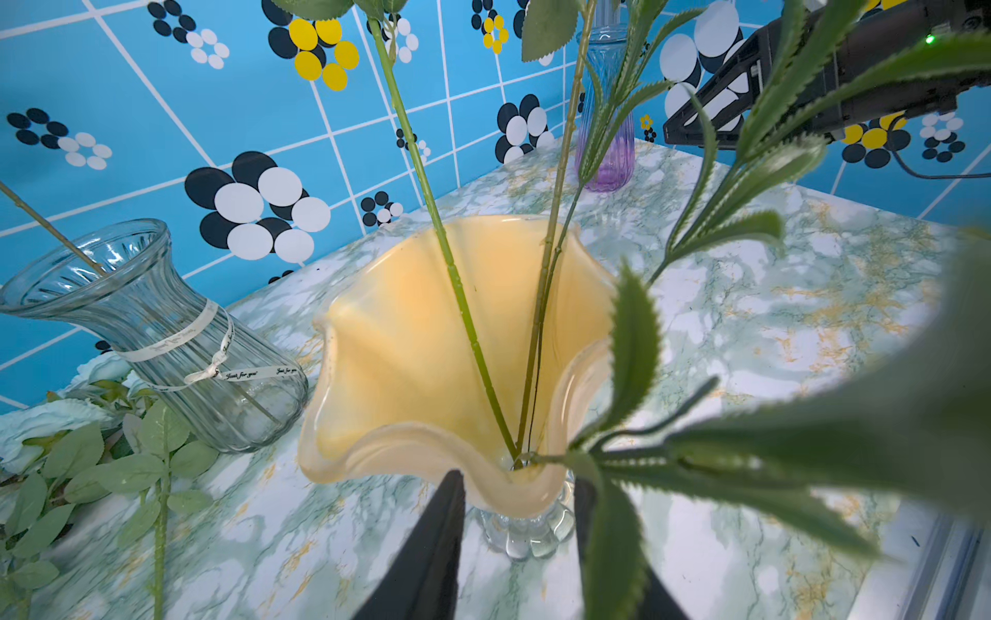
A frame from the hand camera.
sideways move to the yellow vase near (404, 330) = Left by 5.9 cm
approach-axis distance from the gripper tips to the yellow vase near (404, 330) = 9.9 cm
